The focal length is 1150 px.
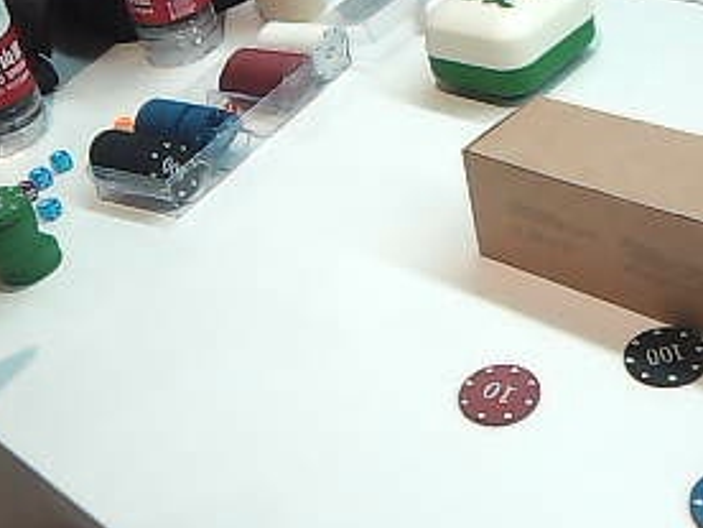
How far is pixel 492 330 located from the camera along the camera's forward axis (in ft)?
1.900

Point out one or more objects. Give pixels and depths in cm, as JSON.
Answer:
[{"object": "red chip", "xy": [500, 391], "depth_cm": 54.4}, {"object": "black chip", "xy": [666, 358], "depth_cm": 53.6}]

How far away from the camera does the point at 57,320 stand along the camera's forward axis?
26.41 inches

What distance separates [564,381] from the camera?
0.540 meters

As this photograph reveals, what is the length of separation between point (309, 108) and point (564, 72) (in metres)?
0.179

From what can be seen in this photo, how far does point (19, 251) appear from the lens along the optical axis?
690 millimetres

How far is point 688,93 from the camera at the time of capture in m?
0.717

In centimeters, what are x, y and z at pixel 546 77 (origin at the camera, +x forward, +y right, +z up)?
(75.1, 12.8, 12.2)

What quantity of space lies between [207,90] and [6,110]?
144 millimetres

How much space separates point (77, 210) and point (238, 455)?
27.9cm

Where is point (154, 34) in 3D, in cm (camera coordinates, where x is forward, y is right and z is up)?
(89.8, -15.4, 17.9)

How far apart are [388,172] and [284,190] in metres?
0.067

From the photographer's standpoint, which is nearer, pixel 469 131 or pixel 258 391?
pixel 258 391

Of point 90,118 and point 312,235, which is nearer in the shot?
point 312,235

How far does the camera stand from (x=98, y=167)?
0.750 meters

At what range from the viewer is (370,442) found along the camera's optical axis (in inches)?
21.14

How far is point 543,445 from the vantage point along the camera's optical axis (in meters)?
0.513

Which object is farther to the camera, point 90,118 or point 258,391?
point 90,118
